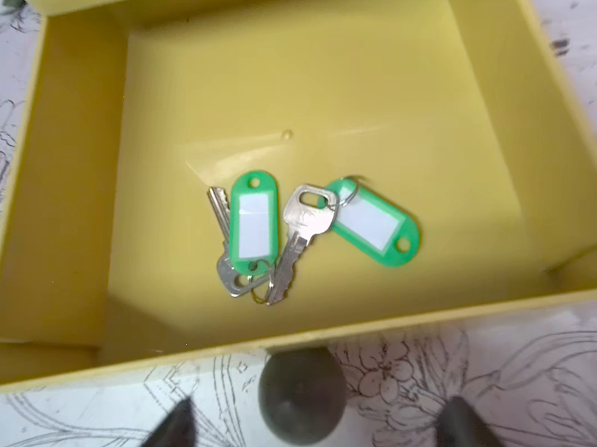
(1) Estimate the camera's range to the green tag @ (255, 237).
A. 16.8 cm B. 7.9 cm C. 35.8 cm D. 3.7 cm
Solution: A. 16.8 cm
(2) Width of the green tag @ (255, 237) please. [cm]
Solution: 2.2 cm.
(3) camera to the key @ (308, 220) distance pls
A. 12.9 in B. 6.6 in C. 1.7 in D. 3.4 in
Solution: B. 6.6 in
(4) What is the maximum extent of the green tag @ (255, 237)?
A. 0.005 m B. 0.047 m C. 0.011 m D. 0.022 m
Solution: B. 0.047 m
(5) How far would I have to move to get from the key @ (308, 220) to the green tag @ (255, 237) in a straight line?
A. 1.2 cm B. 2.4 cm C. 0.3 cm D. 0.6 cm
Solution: B. 2.4 cm
